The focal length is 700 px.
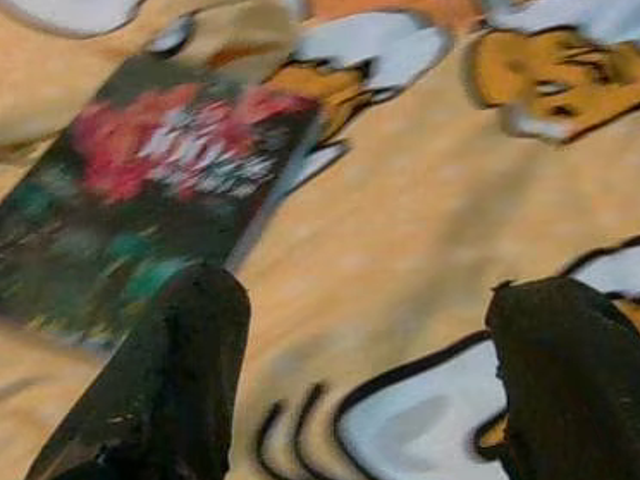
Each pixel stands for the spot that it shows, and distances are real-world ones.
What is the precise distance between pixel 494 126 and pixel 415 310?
140 millimetres

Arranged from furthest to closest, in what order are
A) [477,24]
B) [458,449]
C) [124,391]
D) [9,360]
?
[477,24] → [9,360] → [458,449] → [124,391]

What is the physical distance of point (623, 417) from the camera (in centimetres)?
6.7

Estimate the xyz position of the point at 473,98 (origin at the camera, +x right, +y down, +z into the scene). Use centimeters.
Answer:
(8.8, -8.1, 40.3)

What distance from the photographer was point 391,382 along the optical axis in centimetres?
26.6

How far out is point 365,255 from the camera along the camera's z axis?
0.32 m

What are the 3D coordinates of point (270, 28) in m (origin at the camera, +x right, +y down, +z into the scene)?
(-0.032, -0.139, 0.461)

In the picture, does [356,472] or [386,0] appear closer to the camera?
[356,472]

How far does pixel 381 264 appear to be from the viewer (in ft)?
1.03

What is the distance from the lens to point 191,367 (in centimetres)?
7.9

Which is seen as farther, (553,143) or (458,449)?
(553,143)

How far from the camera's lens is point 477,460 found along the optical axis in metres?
0.24

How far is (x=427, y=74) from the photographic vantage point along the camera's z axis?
429 millimetres

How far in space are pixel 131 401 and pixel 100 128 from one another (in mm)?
370

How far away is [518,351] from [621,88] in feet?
1.13

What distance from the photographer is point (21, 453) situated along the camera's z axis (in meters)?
0.27

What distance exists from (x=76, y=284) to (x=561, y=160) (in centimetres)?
24.7

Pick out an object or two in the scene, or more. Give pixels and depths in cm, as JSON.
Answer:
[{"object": "book", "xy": [136, 186], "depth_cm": 38.1}]
